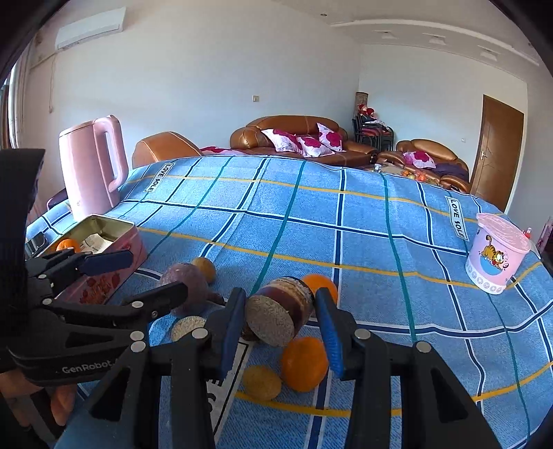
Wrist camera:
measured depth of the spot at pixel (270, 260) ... 0.24 m
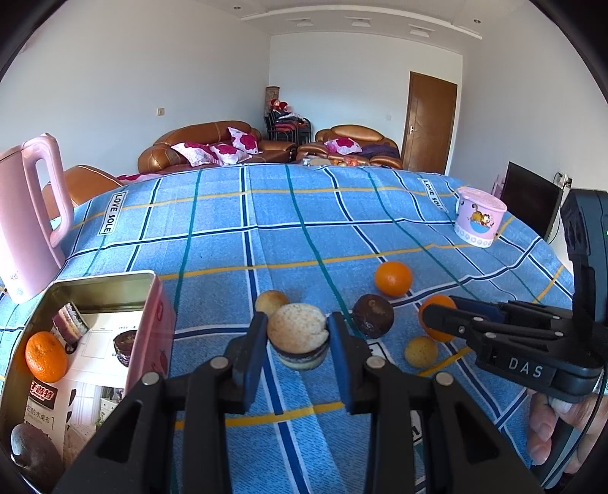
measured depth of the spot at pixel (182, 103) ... 2.10 m
